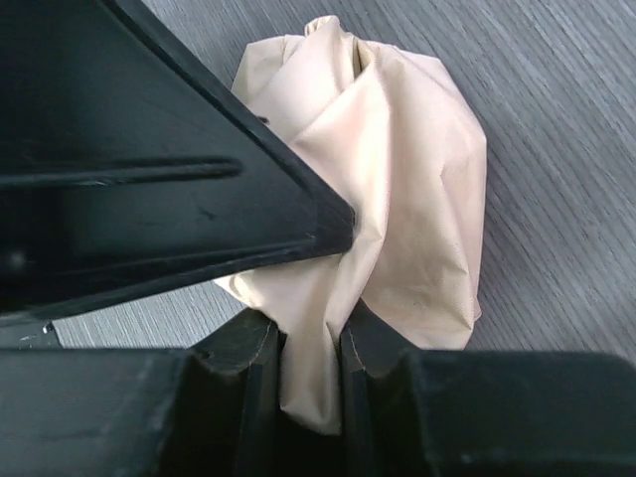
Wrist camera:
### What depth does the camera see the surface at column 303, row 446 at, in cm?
Looks like 9.8 cm.

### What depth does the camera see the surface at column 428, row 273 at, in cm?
Looks like 13.2 cm.

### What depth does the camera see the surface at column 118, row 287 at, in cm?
Looks like 7.5 cm.

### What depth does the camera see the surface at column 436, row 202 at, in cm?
Looks like 12.7 cm.

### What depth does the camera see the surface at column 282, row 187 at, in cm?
Looks like 9.1 cm.

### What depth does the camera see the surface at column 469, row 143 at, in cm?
Looks like 12.8 cm.

